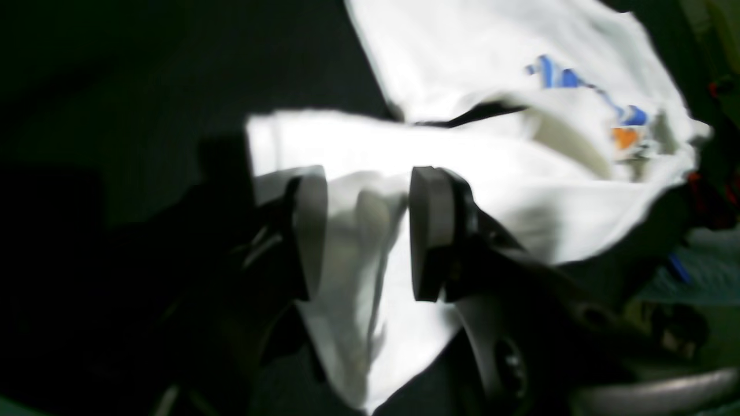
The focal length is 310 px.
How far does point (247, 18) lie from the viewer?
6.31 inches

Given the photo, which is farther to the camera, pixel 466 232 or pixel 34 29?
pixel 34 29

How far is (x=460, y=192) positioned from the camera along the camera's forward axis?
3.33 inches

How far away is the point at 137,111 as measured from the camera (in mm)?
132

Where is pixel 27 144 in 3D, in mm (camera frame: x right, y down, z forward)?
(-131, -25, 115)

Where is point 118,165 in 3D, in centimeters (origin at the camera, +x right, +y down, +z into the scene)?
(-10.6, -1.9, 12.7)

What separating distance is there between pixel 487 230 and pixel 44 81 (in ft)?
0.562

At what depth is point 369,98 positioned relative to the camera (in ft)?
0.610

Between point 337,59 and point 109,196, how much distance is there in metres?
0.130

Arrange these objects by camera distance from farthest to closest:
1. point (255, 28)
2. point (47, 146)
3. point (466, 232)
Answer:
1. point (255, 28)
2. point (47, 146)
3. point (466, 232)

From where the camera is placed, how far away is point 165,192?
5.27 inches

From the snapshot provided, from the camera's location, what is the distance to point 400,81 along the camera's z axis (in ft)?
0.625

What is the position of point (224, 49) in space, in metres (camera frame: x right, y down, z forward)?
(-0.074, -0.079, 0.152)

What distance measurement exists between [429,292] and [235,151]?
0.369 ft

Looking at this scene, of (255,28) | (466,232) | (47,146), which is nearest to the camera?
(466,232)

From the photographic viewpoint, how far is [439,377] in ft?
0.582

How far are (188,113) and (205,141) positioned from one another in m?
0.014

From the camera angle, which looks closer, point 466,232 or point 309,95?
point 466,232

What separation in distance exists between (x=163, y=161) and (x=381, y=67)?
0.417 feet

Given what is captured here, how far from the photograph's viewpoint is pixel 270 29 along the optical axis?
0.541 feet

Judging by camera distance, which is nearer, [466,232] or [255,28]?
[466,232]

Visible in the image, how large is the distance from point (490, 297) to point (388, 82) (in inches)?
5.98

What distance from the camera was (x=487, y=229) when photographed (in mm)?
81
